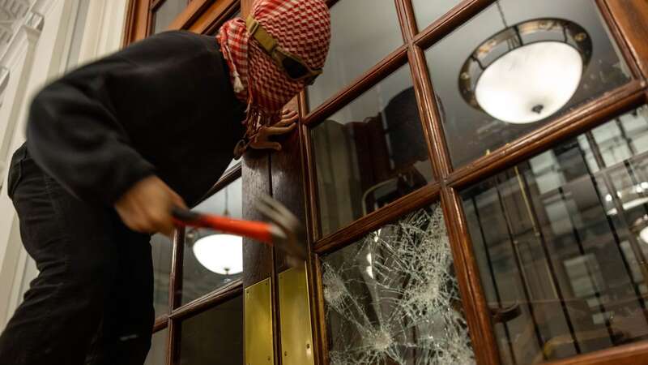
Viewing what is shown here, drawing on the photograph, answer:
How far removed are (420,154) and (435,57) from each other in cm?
19

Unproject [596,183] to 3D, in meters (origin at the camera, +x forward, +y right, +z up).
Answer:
(0.72, 0.38, 0.00)

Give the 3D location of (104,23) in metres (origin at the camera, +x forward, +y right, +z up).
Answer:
(2.17, -0.92, 0.66)

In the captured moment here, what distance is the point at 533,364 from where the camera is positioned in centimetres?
67

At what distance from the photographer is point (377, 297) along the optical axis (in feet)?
3.01

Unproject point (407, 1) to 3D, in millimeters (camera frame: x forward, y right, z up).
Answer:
(1067, 171, 374)

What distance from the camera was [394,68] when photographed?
3.40 feet

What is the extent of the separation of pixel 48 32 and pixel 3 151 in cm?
61

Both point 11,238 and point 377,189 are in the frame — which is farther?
point 11,238

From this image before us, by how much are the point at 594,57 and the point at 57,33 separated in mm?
2242

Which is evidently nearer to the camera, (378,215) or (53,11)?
(378,215)

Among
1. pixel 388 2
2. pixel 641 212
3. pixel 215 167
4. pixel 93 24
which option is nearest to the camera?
pixel 641 212

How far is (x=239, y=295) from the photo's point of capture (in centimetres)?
119

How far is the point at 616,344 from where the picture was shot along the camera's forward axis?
2.03ft

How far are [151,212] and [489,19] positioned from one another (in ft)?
2.19

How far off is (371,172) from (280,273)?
0.27m

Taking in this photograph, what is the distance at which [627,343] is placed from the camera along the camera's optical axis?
604 mm

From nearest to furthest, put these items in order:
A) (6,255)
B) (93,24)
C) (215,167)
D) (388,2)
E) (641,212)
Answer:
(641,212) < (215,167) < (388,2) < (6,255) < (93,24)

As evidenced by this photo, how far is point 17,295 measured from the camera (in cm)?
174

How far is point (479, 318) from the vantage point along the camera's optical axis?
72 cm

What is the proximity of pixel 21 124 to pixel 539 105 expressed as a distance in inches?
86.8

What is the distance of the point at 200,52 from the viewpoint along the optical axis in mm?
864

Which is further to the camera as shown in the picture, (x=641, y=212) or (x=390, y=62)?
(x=390, y=62)
